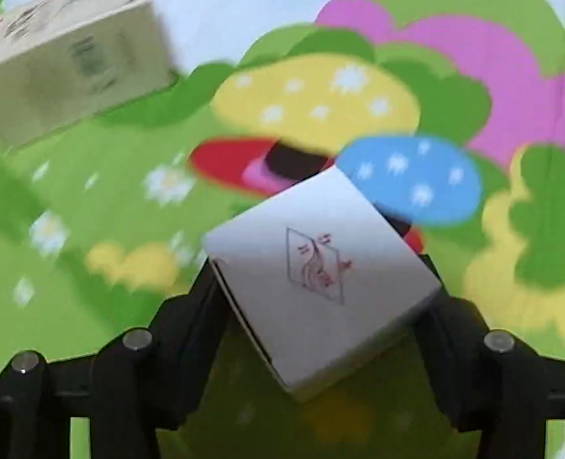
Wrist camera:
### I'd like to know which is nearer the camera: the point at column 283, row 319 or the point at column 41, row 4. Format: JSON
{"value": "point at column 283, row 319"}

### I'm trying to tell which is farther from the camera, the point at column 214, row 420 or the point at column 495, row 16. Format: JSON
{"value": "point at column 495, row 16"}

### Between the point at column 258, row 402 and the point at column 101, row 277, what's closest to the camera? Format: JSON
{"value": "point at column 258, row 402"}

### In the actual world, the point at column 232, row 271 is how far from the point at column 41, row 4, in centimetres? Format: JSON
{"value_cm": 16.9}

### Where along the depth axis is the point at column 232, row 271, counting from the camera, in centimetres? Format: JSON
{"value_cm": 8.7}

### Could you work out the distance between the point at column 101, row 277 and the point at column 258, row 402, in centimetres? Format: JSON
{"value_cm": 7.0}

